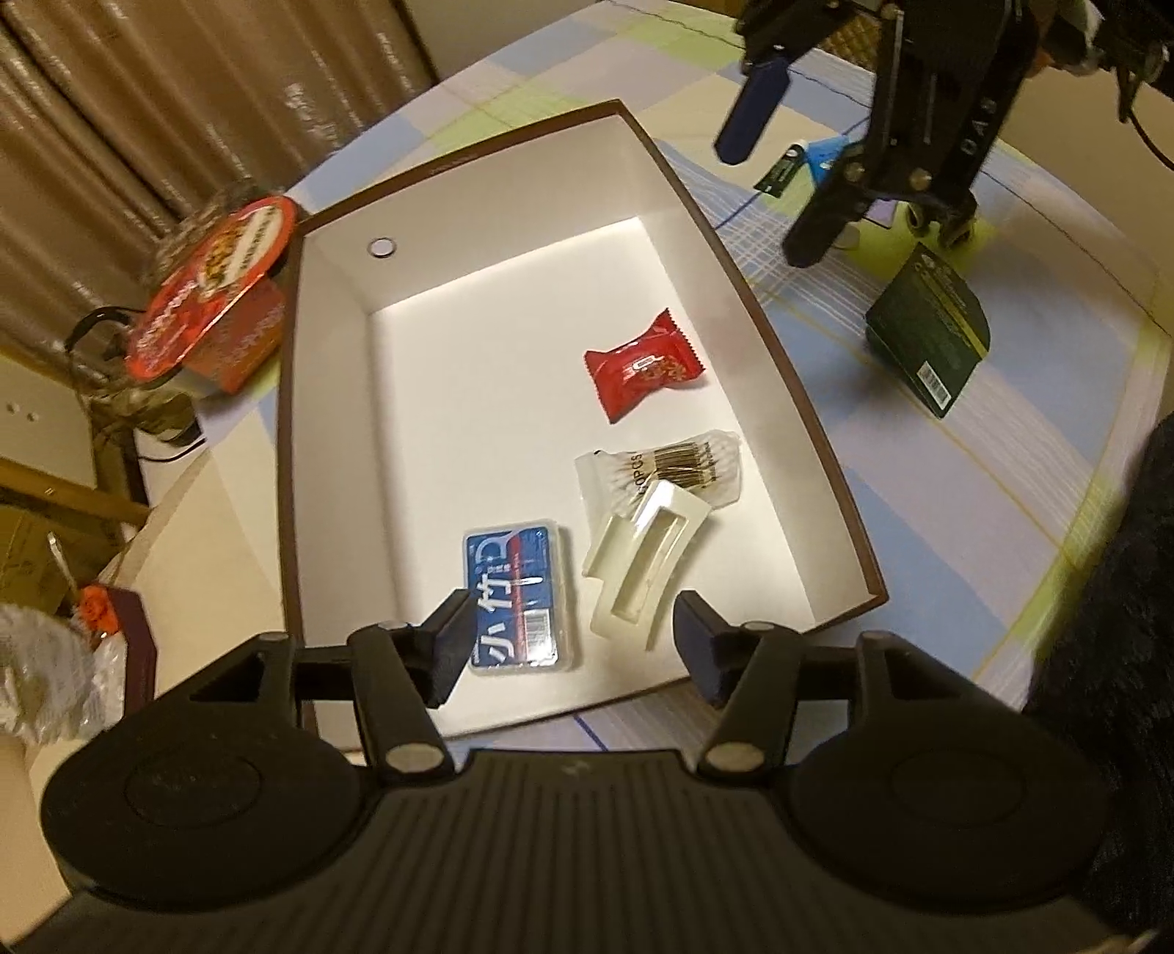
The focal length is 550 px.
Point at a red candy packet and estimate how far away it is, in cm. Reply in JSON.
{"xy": [644, 365], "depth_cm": 32.3}
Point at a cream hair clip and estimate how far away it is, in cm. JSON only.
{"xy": [646, 562], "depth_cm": 27.6}
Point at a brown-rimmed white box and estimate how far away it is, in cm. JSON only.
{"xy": [800, 412], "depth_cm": 20.9}
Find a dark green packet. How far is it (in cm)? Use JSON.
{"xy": [929, 331], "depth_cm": 29.9}
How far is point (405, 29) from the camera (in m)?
1.060
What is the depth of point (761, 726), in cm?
6.6
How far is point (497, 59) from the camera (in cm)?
55.8
